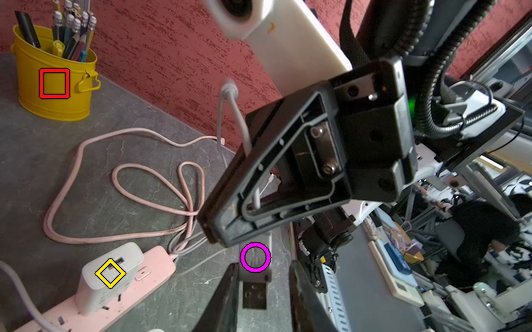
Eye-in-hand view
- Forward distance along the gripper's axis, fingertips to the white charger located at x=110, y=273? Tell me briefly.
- Looks like 51 mm.
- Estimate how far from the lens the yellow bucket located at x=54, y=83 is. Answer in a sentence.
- I'd say 308 mm.
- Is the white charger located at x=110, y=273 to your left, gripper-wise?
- Yes
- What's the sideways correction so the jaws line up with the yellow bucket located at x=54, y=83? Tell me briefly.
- About 346 mm left.
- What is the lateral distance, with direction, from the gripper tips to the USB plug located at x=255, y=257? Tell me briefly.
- From here, 5 mm left.
